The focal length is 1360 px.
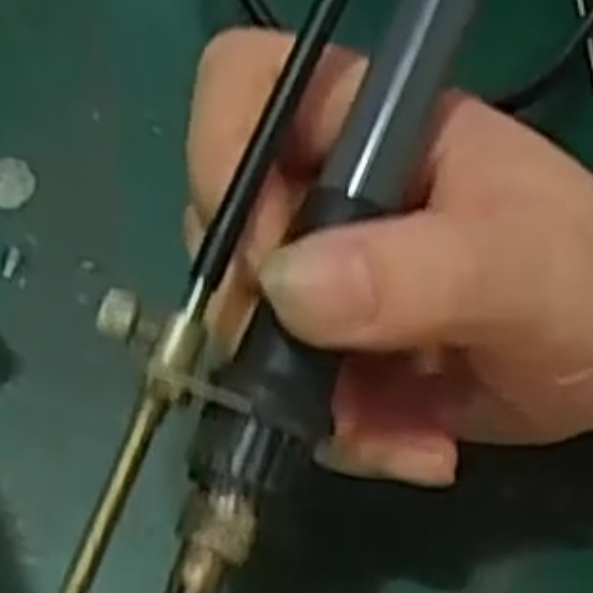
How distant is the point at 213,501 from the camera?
0.222 metres

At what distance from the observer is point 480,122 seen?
25.1cm

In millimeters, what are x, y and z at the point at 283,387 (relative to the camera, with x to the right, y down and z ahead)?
(-2, 15, 219)

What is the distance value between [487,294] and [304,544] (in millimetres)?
98

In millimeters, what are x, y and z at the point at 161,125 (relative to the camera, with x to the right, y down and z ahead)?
(-35, -44, 352)

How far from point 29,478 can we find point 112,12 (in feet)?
0.440

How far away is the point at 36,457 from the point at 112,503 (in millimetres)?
91

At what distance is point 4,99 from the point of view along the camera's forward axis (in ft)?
1.141

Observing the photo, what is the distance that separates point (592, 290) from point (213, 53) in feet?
0.261

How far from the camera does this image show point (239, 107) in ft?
0.779

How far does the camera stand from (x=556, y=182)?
25.6cm

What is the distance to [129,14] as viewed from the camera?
36.5 cm

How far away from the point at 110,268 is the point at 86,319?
1.5cm

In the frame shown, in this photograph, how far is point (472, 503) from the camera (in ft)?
0.995

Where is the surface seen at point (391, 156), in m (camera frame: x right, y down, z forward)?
(0.017, -0.025, 0.242)

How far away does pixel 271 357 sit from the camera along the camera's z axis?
0.220m

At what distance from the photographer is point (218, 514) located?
0.219m
